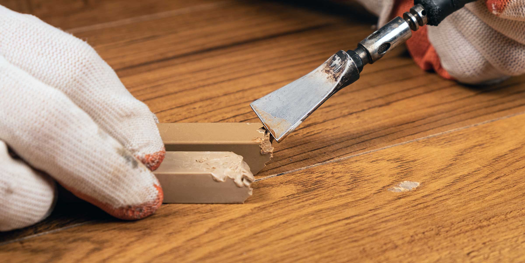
### Depth of the metal scraper blade at (x=304, y=96) from the viewer?
A) 21 centimetres
B) 79 centimetres
C) 41 centimetres
A)

### Which of the two, pixel (x=504, y=64) or pixel (x=100, y=113), is further from the camera?
A) pixel (x=100, y=113)
B) pixel (x=504, y=64)
B)

### which one closer to camera, pixel (x=8, y=132) or the beige wax filler stick at (x=220, y=140)?
A) the beige wax filler stick at (x=220, y=140)
B) pixel (x=8, y=132)
B)

